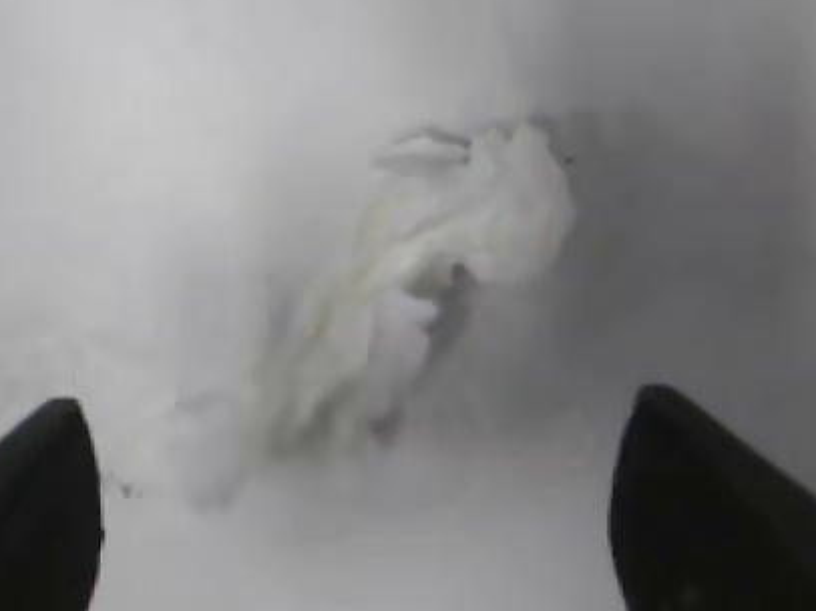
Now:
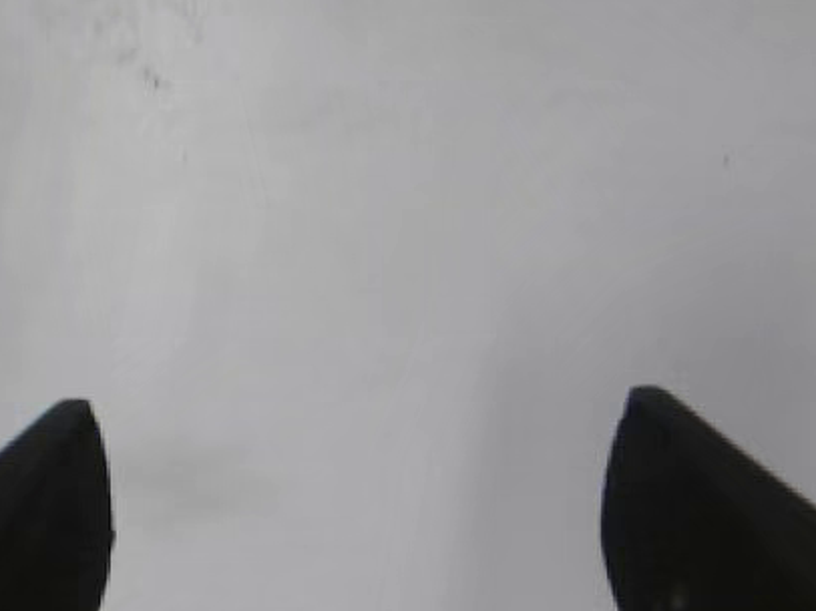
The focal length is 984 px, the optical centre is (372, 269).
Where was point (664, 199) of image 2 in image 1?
out of view
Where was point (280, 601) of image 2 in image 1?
out of view
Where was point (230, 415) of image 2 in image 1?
out of view
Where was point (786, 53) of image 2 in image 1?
out of view
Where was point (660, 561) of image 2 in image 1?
on the gripper
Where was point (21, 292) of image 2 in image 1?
out of view
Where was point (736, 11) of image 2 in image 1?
out of view
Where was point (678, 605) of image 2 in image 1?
on the gripper
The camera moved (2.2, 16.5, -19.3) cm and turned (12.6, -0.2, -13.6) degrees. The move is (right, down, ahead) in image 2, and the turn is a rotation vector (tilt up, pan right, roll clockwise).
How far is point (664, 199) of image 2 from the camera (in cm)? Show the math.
Same point in image 1: out of view, so can't triangulate
Depth ≈ 37.6 cm
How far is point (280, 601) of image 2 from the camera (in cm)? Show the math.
Same point in image 1: out of view, so can't triangulate
Depth ≈ 37.9 cm
